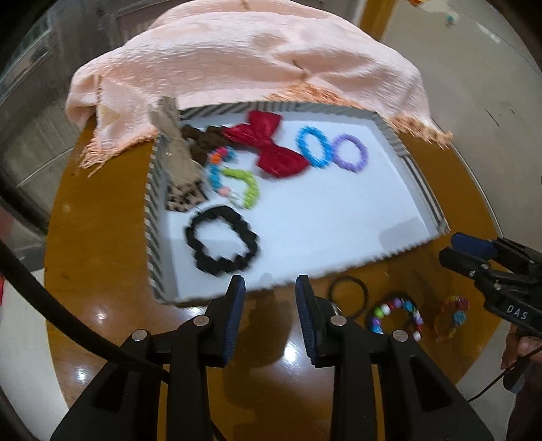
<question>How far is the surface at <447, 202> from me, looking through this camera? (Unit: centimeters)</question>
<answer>27.1 cm.</answer>
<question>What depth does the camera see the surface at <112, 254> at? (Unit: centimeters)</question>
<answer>17.2 cm.</answer>
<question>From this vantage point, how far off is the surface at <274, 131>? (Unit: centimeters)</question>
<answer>24.0 cm.</answer>
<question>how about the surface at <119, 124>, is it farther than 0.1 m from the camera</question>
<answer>Yes.</answer>
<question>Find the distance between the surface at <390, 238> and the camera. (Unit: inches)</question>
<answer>8.6 in.</answer>
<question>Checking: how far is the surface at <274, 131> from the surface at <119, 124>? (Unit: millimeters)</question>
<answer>225 mm.</answer>
